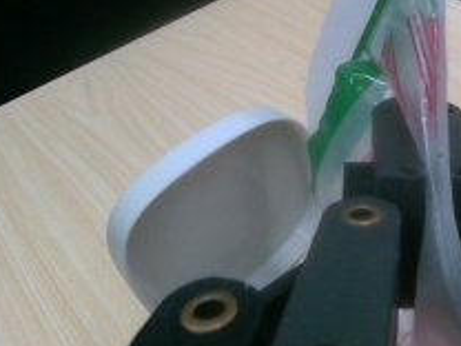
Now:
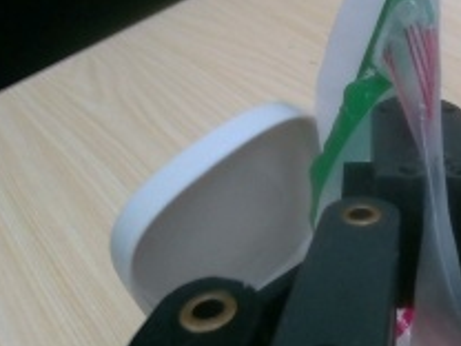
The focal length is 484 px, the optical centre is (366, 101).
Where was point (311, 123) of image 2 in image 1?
[296, 126]
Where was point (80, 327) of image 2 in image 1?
[73, 332]
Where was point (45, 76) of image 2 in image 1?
[41, 92]
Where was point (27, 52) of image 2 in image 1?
[23, 69]
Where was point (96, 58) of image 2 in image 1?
[91, 75]
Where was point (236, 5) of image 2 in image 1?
[228, 24]
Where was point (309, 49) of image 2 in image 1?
[298, 66]
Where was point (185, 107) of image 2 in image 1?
[177, 121]
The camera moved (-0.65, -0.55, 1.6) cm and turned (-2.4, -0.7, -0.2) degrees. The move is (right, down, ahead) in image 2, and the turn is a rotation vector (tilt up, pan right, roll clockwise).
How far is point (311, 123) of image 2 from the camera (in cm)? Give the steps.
Match in image 1: (296, 126)
Lens distortion: small
With the camera's turn undone = (296, 126) rotated by (2.4, 0.7, 0.2) degrees = (302, 105)
Disparity in y = 105 − 123 = -18 px
Pixels from centre = 105 − 101 = 4 px
Depth = (focal length × move down − pixels from centre × move ahead) ÷ disparity = (484 × (-0.55) − 4 × 1.6) ÷ (-18) = (-266.2 − 6.4) ÷ (-18) = -272.6 ÷ (-18) = 15.1 cm
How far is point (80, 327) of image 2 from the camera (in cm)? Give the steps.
Match in image 1: (73, 332)
Lens distortion: small
With the camera's turn undone = (73, 332) rotated by (2.4, 0.7, 0.2) degrees = (86, 305)
Disparity in y = 305 − 327 = -22 px
Pixels from centre = 305 − 101 = 204 px
Depth = (focal length × move down − pixels from centre × move ahead) ÷ disparity = (484 × (-0.55) − 204 × 1.6) ÷ (-22) = (-266.2 − 326.4) ÷ (-22) = -592.6 ÷ (-22) = 26.9 cm
